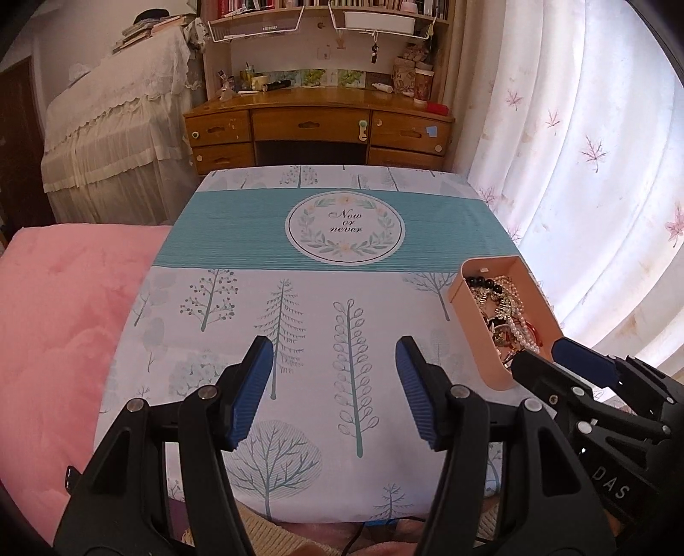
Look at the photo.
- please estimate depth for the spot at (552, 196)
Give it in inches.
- About 15.2 inches.
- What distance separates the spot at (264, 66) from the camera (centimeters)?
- About 116.4 centimeters.
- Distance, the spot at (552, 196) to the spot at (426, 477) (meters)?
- About 0.541 meters.
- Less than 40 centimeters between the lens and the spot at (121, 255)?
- Nope.
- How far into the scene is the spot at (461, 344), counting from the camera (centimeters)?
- About 29.4 centimeters.
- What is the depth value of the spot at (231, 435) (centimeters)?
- About 6.2 centimeters.
